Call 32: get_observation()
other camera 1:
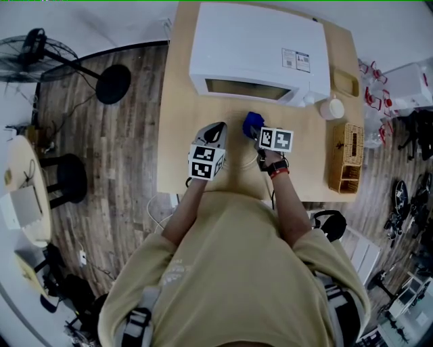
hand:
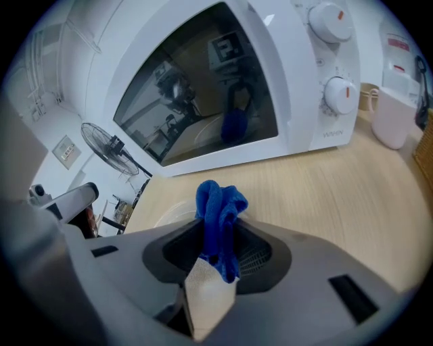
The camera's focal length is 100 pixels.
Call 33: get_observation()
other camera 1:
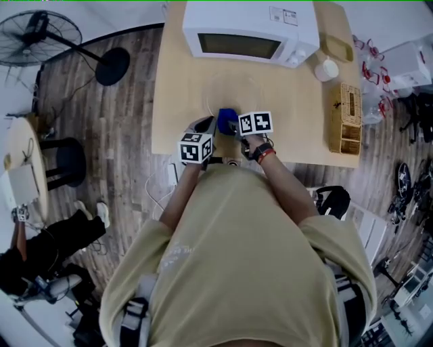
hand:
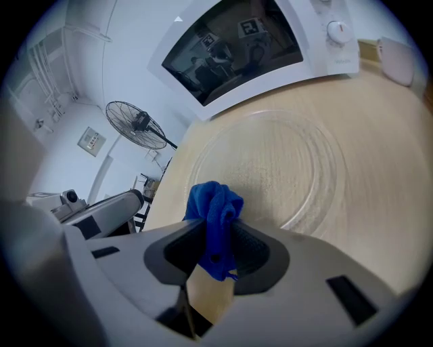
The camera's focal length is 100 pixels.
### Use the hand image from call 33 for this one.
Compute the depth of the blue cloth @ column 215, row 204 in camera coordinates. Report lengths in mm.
about 103 mm

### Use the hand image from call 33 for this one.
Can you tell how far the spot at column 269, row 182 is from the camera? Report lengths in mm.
about 115 mm

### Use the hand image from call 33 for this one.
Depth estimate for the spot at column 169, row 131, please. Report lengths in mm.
about 1680 mm

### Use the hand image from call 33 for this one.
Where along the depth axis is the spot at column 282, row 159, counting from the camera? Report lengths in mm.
about 118 mm

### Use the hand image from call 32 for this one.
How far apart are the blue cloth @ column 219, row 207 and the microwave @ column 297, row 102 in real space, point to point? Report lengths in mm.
about 144 mm

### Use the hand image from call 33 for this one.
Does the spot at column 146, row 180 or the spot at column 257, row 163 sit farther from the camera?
the spot at column 146, row 180

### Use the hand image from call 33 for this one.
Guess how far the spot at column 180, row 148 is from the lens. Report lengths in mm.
about 391 mm

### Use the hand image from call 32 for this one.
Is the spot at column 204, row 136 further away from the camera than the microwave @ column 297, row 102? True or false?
true

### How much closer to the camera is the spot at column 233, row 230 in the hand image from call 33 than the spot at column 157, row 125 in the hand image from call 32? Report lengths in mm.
61 mm

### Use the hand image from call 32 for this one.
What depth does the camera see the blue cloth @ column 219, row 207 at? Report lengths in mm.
about 102 mm

